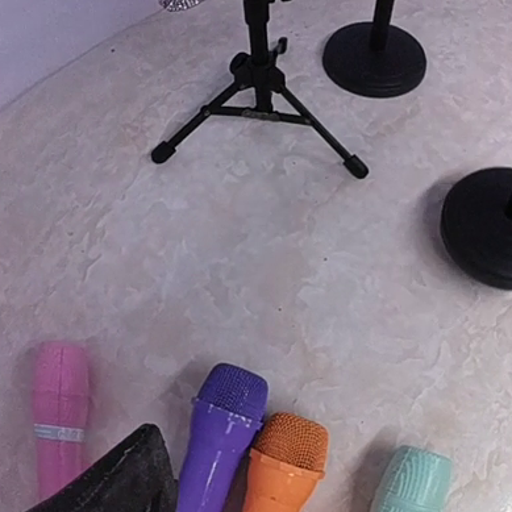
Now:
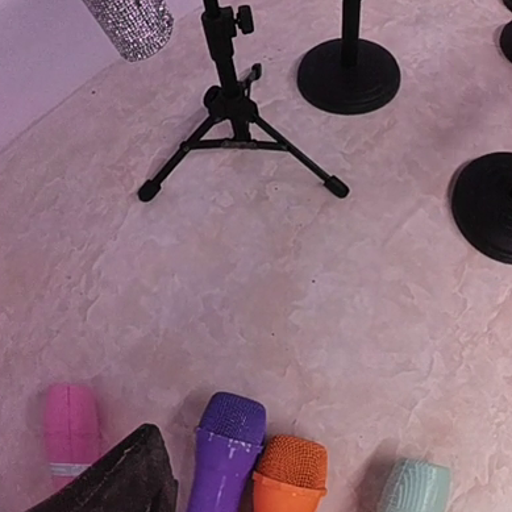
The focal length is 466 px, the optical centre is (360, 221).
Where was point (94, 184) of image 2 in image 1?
[105, 142]
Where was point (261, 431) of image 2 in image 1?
[262, 406]
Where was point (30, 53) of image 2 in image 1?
[53, 3]
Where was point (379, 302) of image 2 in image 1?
[391, 286]
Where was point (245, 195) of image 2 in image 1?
[262, 166]
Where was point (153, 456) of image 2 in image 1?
on the gripper
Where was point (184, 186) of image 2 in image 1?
[200, 151]
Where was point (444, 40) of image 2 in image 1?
[471, 35]
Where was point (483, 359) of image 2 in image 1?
[490, 354]
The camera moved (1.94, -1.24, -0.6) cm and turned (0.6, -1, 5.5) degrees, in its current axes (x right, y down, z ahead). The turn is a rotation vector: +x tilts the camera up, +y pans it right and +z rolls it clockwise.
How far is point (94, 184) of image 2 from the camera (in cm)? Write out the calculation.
Same point in image 1: (105, 142)
Lens distortion: too large to triangulate
Depth by eye ≈ 41.1 cm
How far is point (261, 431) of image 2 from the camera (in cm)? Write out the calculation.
Same point in image 1: (262, 406)
Lens distortion: too large to triangulate
Depth by eye ≈ 28.2 cm
